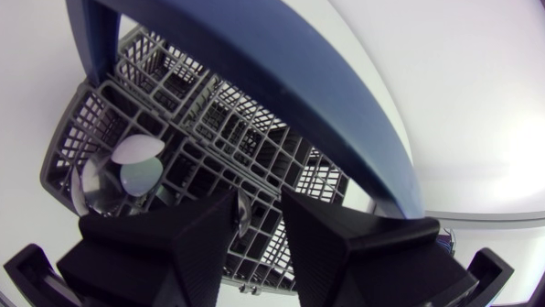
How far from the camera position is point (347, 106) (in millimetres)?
34

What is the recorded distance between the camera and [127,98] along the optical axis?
0.09 metres

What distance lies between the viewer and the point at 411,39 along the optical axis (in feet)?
1.31

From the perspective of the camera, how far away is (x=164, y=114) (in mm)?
100

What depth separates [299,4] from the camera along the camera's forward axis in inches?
13.62

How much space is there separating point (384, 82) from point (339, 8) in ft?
0.92

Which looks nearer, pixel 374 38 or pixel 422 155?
pixel 374 38

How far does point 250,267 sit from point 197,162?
0.09 meters

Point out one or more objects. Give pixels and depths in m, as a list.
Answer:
- blue handle (277, 75): 0.028 m

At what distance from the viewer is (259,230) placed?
0.441 feet

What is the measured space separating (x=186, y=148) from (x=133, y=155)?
0.140ft

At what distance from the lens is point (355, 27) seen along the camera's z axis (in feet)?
1.52

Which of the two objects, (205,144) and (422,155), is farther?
(422,155)

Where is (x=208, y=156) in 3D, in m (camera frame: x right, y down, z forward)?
(-0.037, 0.002, 0.116)

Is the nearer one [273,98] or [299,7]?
[273,98]

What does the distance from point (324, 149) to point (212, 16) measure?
0.098 feet

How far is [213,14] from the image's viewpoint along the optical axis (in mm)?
23

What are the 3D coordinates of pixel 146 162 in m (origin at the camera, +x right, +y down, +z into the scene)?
(-0.061, 0.005, 0.088)
